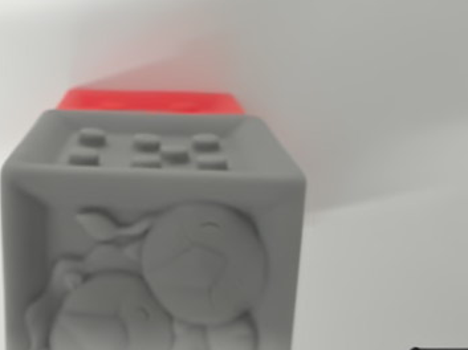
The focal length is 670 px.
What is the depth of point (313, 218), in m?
0.235
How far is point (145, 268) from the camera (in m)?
0.122
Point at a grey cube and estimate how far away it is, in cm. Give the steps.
Location: (154, 226)
Edge pixels: (4, 271), (295, 276)
Size in pixels = √((295 − 4)² + (276 − 271)²) = 291 px
True size ≈ 5.3 cm
Depth = focal length × true size ÷ size in pixels = 670 × 5.3 ÷ 291 = 12.2 cm
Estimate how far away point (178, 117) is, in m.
0.165
